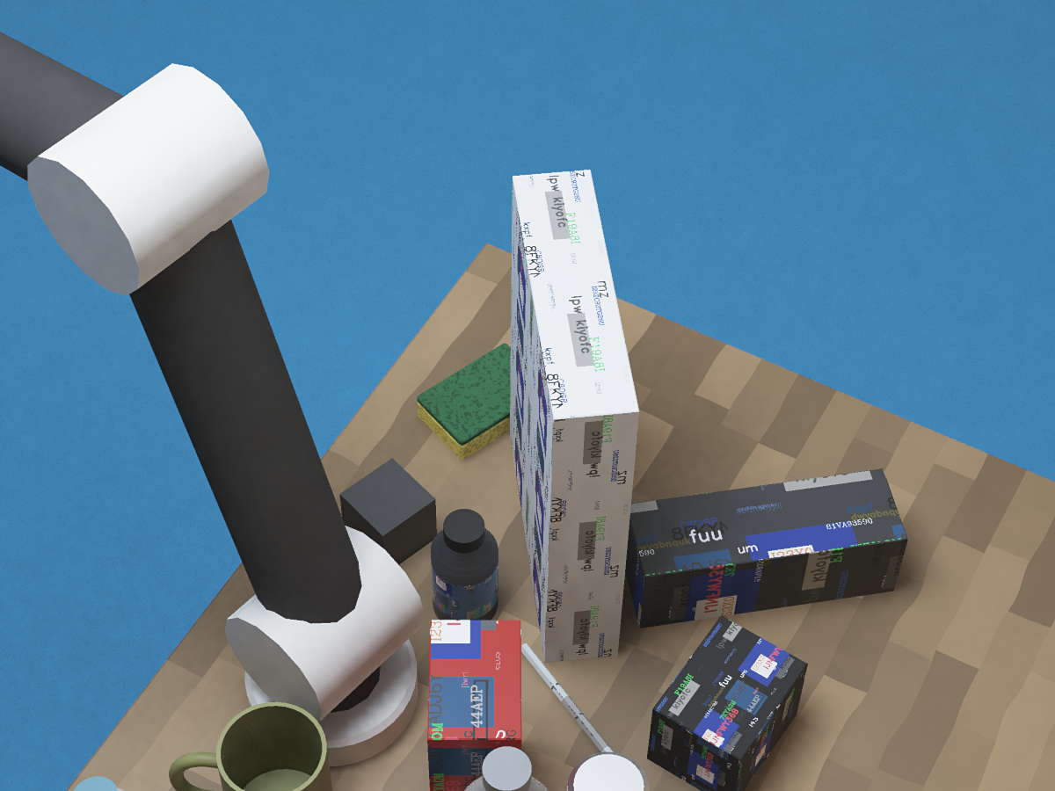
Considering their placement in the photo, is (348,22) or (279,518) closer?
(279,518)

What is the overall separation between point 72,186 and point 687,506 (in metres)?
0.573

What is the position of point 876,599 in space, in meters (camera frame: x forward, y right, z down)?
(1.599, 0.265, 0.155)

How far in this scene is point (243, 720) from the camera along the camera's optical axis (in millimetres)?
1429

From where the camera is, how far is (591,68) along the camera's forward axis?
3026 mm

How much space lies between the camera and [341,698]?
4.741ft

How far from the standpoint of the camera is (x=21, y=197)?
285.5cm

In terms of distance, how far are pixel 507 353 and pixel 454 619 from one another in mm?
250

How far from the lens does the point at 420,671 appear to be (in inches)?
61.22

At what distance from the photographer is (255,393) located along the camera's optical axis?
1.295 meters

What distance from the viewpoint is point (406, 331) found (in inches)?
106.94

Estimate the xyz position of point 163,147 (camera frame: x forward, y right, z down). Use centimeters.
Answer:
(118.4, -20.5, -14.0)

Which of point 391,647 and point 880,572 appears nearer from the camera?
point 391,647

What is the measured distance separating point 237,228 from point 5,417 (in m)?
0.414

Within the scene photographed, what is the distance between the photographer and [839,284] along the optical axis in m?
2.776

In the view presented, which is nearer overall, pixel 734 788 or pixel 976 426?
pixel 734 788

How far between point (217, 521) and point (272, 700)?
1049 millimetres
